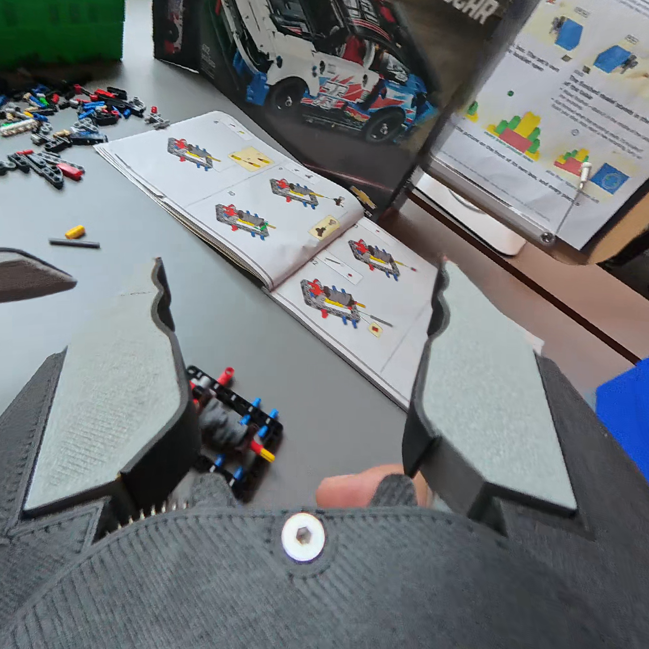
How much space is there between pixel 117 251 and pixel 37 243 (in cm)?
6.3

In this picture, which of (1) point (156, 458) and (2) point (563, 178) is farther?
(2) point (563, 178)

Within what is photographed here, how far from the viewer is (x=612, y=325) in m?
0.525

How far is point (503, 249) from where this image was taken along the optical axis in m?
0.530

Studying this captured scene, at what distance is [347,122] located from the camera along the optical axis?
410 mm

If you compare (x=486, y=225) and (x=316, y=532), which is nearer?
(x=316, y=532)

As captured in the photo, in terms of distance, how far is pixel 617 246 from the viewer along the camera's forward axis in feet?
1.464

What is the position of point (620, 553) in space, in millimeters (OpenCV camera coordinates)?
(42, 32, 59)

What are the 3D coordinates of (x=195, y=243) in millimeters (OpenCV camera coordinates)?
(-134, -85, 350)

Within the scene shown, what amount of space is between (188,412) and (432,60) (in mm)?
387

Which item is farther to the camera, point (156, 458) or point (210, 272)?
point (210, 272)

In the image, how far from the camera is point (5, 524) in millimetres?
55

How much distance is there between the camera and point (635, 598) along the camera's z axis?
5.5 cm

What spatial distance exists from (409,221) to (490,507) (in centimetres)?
47.5

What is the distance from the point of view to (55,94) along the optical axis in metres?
0.383

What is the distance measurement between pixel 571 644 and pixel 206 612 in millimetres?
42

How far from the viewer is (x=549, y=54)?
0.399 metres

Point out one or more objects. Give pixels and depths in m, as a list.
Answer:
- black frame assembly [244, 425]: 0.251 m
